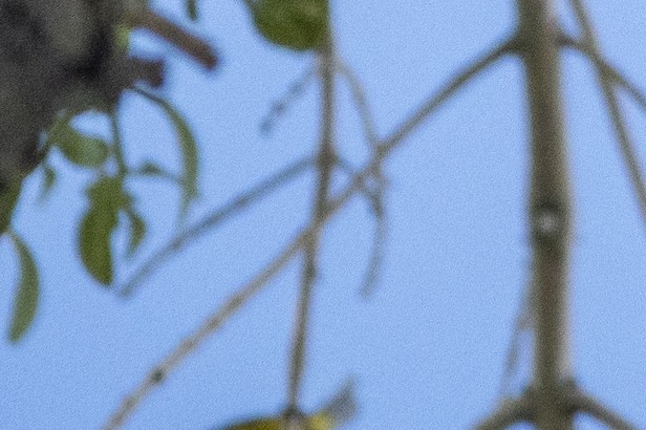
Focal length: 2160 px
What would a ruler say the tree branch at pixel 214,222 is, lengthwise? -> About 93 millimetres
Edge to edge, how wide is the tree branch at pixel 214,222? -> About 6 millimetres
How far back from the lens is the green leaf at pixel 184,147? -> About 840 millimetres
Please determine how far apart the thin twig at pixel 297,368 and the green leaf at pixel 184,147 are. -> About 140 millimetres
